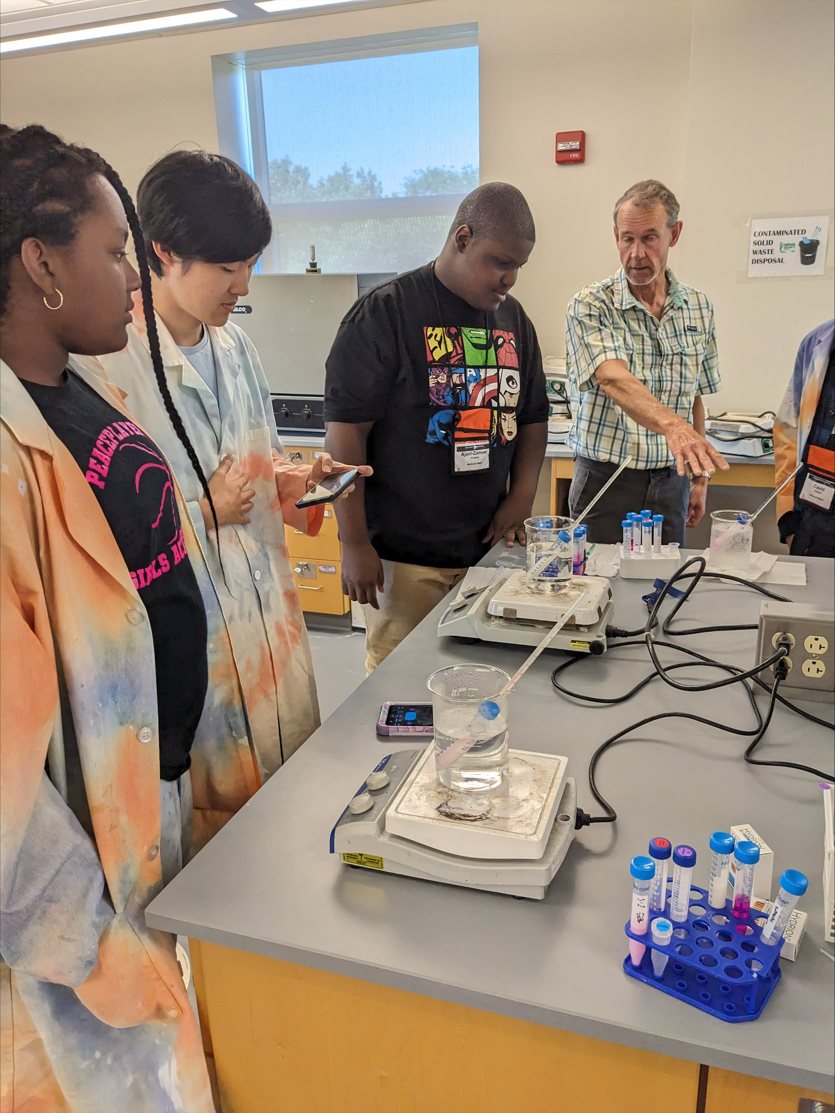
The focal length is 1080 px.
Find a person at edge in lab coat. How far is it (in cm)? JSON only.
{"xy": [225, 431], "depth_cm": 153.7}
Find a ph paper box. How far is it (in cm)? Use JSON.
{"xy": [760, 866], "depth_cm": 105.8}
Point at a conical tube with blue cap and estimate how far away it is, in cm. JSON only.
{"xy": [640, 903], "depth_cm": 100.3}
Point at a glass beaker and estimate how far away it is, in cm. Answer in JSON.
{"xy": [470, 726], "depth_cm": 116.0}
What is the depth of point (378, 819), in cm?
112.3
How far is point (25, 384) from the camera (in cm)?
98.6
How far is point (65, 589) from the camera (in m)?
1.009
